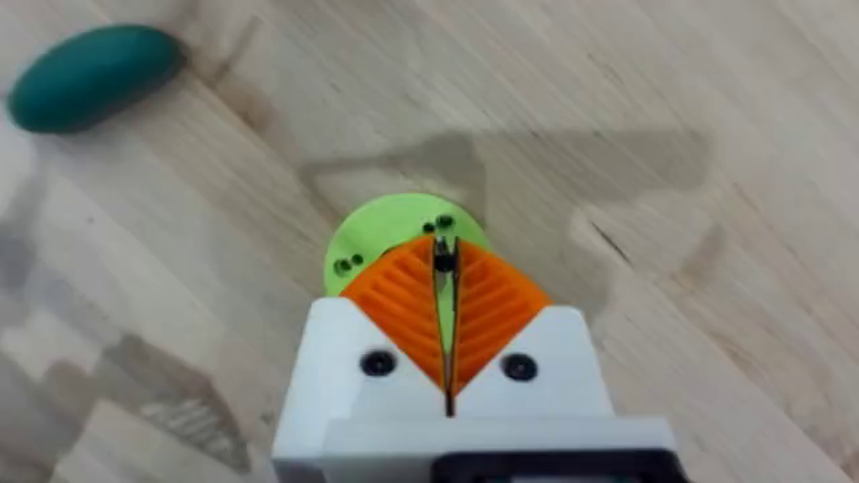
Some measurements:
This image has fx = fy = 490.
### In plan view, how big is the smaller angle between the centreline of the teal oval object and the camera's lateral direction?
~28 deg

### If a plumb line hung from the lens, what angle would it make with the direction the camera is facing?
~9 deg

